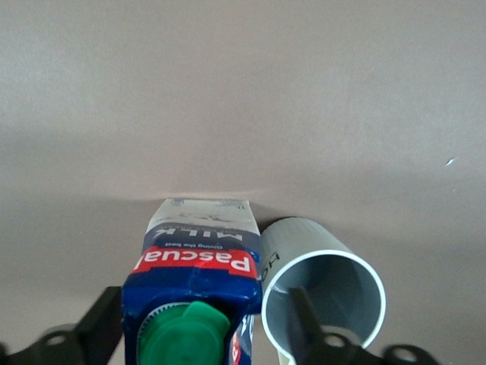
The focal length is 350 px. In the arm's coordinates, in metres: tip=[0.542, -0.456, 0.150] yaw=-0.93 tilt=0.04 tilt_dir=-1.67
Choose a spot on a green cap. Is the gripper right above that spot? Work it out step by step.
Green cap: pixel (180, 348)
Spot straight below the gripper: (204, 314)
Offset right in the image ≈ -0.008 m
Offset up in the image ≈ 0.002 m
Image right, in the arm's axes = (cos(yaw), sin(yaw)) = (cos(-0.93), sin(-0.93)) = (0.598, -0.802)
Image up, in the arm's axes = (-sin(yaw), cos(yaw)) = (0.802, 0.598)
Move = offset right * image right + offset up * image up = -0.008 * (0.598, -0.802) + 0.002 * (0.802, 0.598) = (-0.003, 0.008) m
Goal = tip + move = (0.542, -0.456) + (-0.003, 0.008) = (0.539, -0.448) m
Length of the move = sqrt((-0.003)^2 + 0.008^2) = 0.009 m
Lined up (within 0.02 m)? 0.009 < 0.02, so yes
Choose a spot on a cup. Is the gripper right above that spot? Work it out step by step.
Cup: pixel (303, 255)
Spot straight below the gripper: (204, 314)
Offset right in the image ≈ 0.061 m
Offset up in the image ≈ 0.007 m
Image right, in the arm's axes = (cos(yaw), sin(yaw)) = (cos(-0.93), sin(-0.93)) = (0.598, -0.802)
Image up, in the arm's axes = (-sin(yaw), cos(yaw)) = (0.802, 0.598)
Move = offset right * image right + offset up * image up = 0.061 * (0.598, -0.802) + 0.007 * (0.802, 0.598) = (0.042, -0.045) m
Goal = tip + move = (0.542, -0.456) + (0.042, -0.045) = (0.584, -0.501) m
Length of the move = sqrt(0.042^2 + (-0.045)^2) = 0.062 m
Lined up (within 0.02 m)? 0.062 >= 0.02, so no
